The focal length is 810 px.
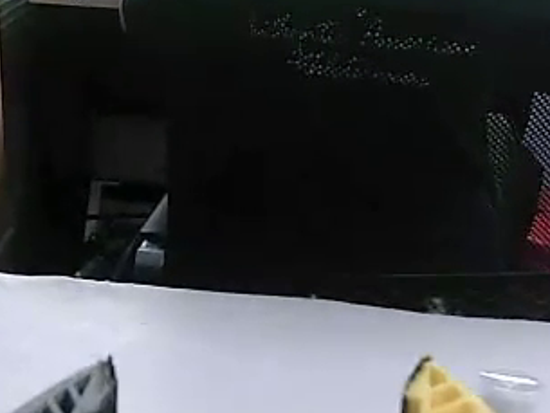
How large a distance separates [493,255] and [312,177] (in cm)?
16.2

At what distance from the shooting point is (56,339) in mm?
470

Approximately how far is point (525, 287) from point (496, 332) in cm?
18.5

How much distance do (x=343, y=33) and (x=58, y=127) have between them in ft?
4.60

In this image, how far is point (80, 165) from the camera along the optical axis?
1.96 m

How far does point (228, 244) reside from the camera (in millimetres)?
724

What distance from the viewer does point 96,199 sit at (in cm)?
201.2

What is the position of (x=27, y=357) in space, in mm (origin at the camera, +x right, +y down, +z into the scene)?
(-141, 87, 453)

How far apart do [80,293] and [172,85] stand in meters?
0.20

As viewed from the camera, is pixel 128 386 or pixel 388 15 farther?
pixel 388 15

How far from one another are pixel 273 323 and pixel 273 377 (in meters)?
0.05

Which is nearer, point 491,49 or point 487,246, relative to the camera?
point 491,49

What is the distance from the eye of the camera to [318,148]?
2.153 feet

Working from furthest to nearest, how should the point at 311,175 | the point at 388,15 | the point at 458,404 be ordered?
1. the point at 311,175
2. the point at 388,15
3. the point at 458,404

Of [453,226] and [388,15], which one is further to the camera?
[453,226]

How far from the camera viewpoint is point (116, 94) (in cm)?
191.3

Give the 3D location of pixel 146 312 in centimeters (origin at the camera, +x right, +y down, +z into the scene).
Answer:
(-8.1, 6.7, 50.7)

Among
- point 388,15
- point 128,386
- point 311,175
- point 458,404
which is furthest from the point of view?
point 311,175

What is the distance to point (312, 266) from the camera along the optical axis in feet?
2.35

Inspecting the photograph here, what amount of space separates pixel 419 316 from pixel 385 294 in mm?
162

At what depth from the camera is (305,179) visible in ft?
2.21

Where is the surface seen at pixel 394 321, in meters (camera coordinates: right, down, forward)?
(0.075, 0.073, 0.529)

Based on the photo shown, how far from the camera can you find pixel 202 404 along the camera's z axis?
0.43m
